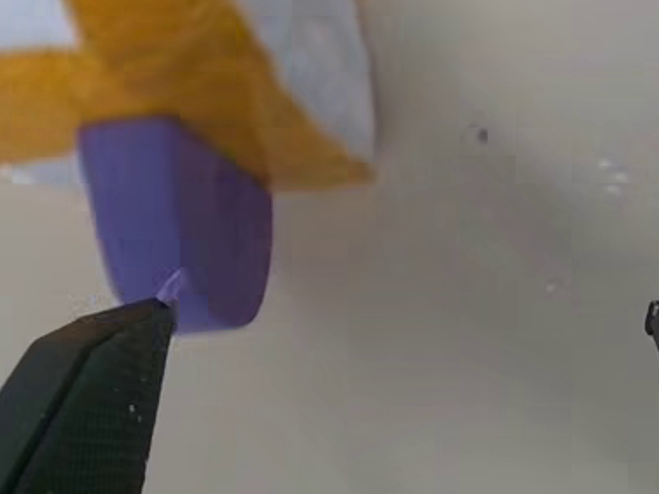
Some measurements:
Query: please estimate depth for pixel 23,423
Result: 65 millimeters.
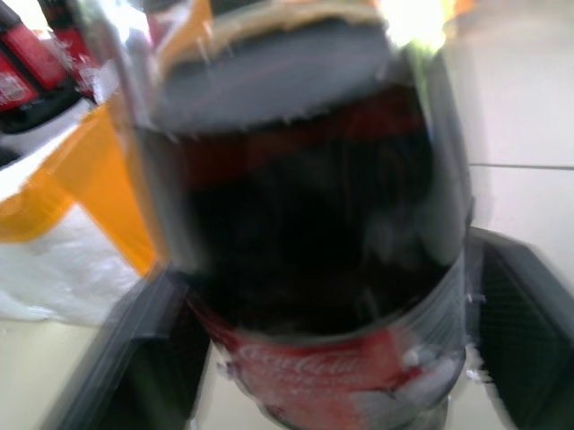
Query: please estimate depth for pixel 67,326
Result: 199 millimeters.
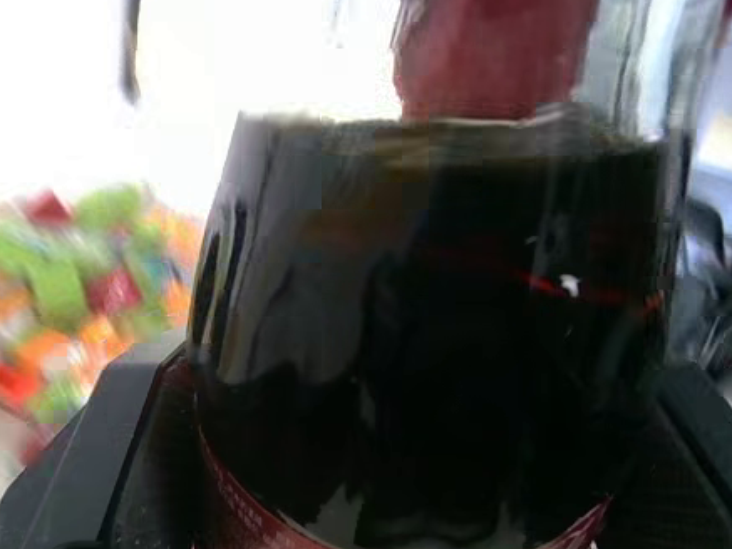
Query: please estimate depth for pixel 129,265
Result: 502 millimeters.
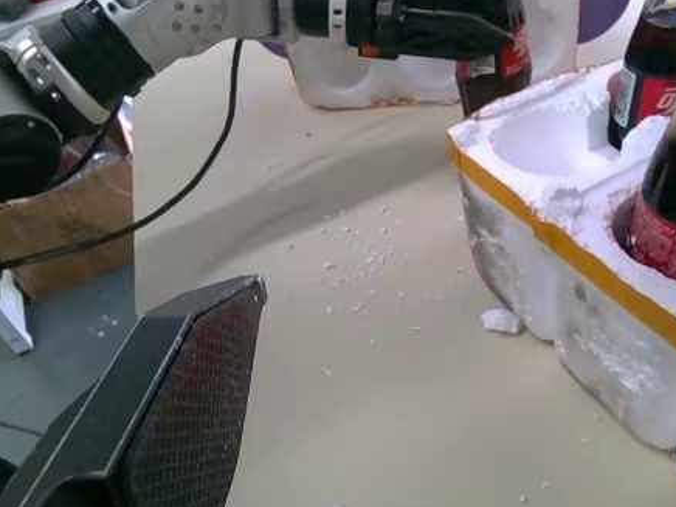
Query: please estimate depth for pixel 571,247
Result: 245 millimeters.
